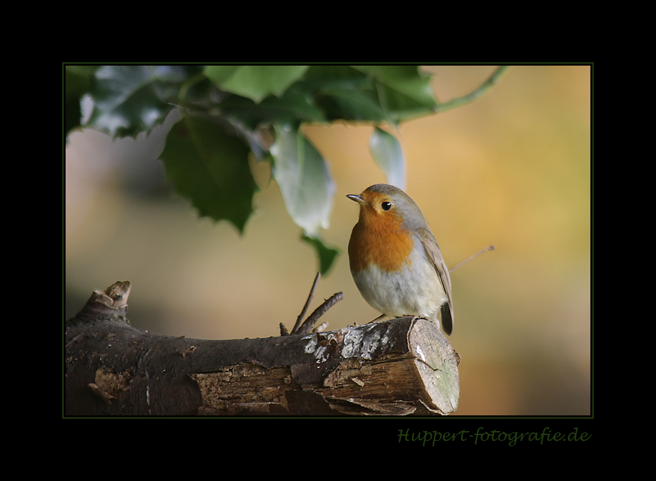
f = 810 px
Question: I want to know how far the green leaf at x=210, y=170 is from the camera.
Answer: 62.8 centimetres

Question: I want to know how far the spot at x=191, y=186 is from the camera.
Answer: 63.1 centimetres

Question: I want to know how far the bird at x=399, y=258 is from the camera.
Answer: 60.4 centimetres

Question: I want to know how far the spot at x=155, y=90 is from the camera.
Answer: 57.7 centimetres

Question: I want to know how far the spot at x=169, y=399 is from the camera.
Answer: 52.1 centimetres

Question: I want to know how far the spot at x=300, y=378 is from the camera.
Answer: 48.6 centimetres

